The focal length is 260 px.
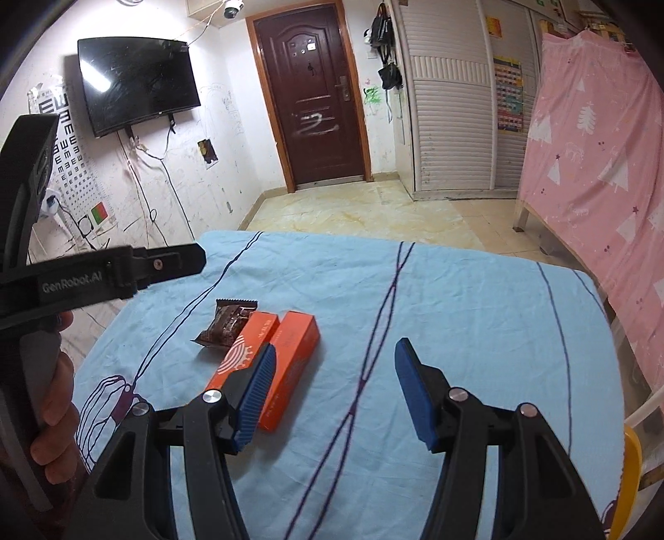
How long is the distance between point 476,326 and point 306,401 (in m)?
0.15

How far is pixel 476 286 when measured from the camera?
0.22 metres

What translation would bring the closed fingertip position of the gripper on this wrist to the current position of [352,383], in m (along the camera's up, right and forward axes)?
(-0.034, 0.012, 0.042)

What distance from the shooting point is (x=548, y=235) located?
1.29 meters

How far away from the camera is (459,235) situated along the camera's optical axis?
156.6 centimetres

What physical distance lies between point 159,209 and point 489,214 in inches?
88.80

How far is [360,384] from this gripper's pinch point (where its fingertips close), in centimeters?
5.6

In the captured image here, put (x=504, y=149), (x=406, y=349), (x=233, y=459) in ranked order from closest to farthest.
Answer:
(x=406, y=349) < (x=233, y=459) < (x=504, y=149)

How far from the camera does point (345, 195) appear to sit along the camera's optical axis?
2.29 metres

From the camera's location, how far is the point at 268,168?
2.44m

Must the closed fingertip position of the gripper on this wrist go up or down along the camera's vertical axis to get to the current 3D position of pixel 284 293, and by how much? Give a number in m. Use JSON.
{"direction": "up", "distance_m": 0.026}

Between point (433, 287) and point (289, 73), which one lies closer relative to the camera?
point (433, 287)

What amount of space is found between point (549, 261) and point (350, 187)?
1917 mm

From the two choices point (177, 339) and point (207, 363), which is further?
point (177, 339)

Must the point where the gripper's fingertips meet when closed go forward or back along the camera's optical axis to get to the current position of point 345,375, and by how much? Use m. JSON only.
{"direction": "forward", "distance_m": 0.048}

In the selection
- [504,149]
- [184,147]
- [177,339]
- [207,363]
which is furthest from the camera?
[504,149]

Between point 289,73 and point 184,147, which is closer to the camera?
point 184,147

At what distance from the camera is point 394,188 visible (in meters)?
2.28

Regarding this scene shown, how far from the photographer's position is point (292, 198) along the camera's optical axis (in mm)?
2481

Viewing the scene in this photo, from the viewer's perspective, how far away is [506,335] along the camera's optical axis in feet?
0.56

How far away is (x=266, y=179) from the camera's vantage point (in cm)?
252.0

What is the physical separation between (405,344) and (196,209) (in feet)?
5.44

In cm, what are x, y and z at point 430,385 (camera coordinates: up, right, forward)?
(-3.6, 3.5, 8.1)

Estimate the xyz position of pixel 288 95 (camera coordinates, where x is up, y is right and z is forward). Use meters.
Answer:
(1.807, -0.436, 1.943)

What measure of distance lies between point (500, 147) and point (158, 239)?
2584 mm

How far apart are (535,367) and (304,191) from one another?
266.1 cm

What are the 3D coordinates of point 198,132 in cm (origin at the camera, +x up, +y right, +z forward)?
(105.7, -94.3, 137.6)
